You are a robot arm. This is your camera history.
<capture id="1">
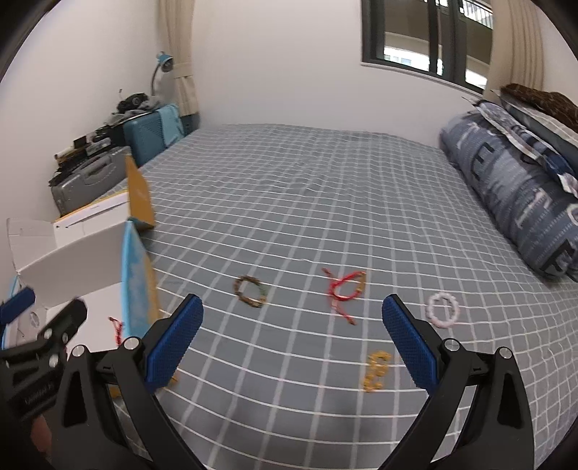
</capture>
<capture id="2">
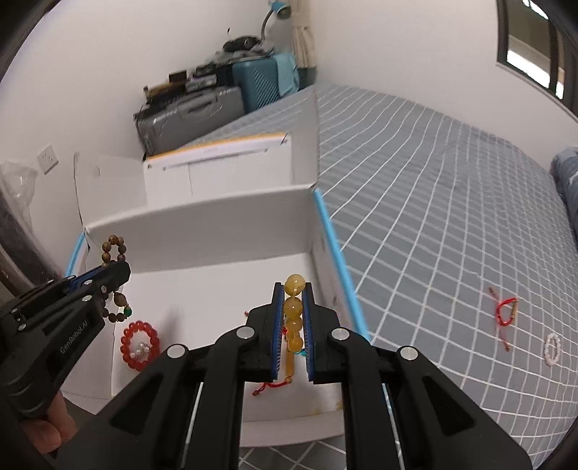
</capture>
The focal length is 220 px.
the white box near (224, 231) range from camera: 0.270 m
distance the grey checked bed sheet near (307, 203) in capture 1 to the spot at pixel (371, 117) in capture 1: 0.740 m
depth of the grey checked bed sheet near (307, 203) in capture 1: 0.592 m
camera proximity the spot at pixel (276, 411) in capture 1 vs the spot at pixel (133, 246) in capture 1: The spot at pixel (276, 411) in capture 1
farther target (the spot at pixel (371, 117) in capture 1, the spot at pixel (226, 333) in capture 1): The spot at pixel (371, 117) in capture 1
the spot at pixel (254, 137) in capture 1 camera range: 1.011 m
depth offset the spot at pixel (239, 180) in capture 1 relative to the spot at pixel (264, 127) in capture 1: -0.386 m
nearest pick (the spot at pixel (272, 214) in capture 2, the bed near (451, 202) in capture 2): The spot at pixel (272, 214) in capture 2
